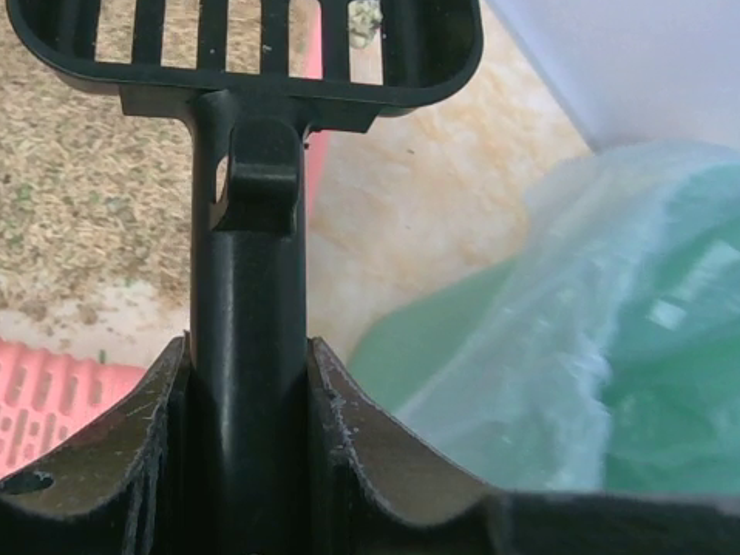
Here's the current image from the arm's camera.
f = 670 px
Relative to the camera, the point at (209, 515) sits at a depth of 10.9 cm.
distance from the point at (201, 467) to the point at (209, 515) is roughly 0.8 cm
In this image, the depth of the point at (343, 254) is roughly 46.5 cm.
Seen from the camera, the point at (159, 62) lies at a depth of 14.7 cm.
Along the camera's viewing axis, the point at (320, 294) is 45.3 cm out.
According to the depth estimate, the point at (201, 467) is 11.2 cm from the camera.
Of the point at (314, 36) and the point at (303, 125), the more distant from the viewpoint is the point at (314, 36).
